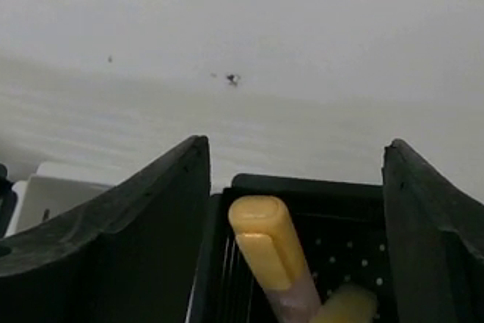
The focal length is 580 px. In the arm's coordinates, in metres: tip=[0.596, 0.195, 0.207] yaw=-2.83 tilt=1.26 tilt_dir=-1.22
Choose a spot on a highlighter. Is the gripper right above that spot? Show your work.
Highlighter: pixel (266, 235)
Going straight down, the gripper lands at: (322, 202)
Offset right in the picture: about -0.022 m
Offset up in the picture: about -0.012 m
Picture right, in the arm's axes = (cos(yaw), sin(yaw)) = (cos(-2.83), sin(-2.83)) = (-0.952, -0.307)
Picture up, in the arm's axes = (-sin(yaw), cos(yaw)) = (0.307, -0.952)
Move = offset right * picture right + offset up * picture up = -0.022 * (-0.952, -0.307) + (-0.012) * (0.307, -0.952) = (0.017, 0.018) m
New position = tip + move = (0.596, 0.195) + (0.017, 0.018) = (0.613, 0.213) m
Distance to move = sqrt(0.017^2 + 0.018^2) = 0.025 m
Lined up (within 0.02 m)? 0.025 >= 0.02, so no
